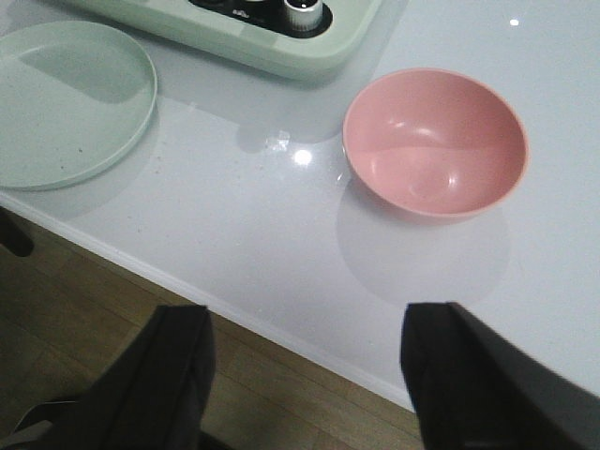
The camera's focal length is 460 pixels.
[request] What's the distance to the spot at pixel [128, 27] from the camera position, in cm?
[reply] In camera coordinates, the spot at pixel [128, 27] has a depth of 46.5 centimetres.
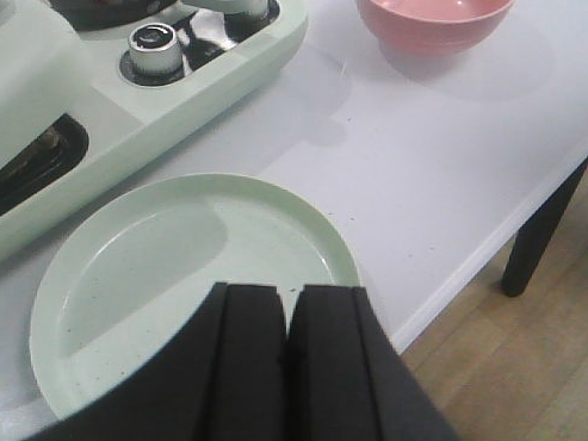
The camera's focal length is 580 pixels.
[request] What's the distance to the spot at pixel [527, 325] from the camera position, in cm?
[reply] In camera coordinates, the spot at pixel [527, 325] has a depth of 129.0 centimetres.
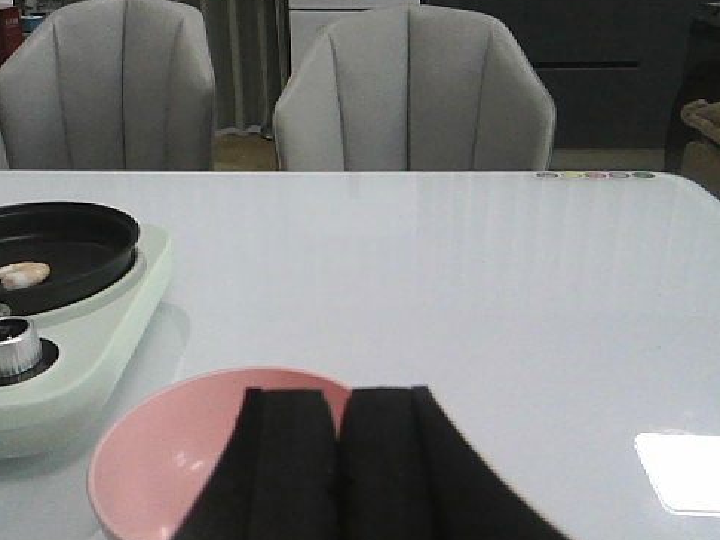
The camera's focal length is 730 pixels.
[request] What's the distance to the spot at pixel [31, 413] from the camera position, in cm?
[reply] In camera coordinates, the spot at pixel [31, 413] has a depth of 36.4 centimetres.
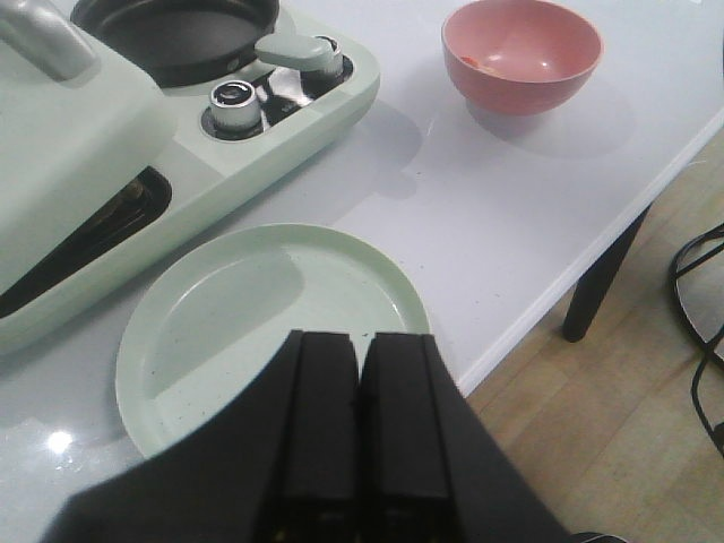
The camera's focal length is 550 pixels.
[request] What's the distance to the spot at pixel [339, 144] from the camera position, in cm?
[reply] In camera coordinates, the spot at pixel [339, 144] has a depth of 47.5 centimetres.
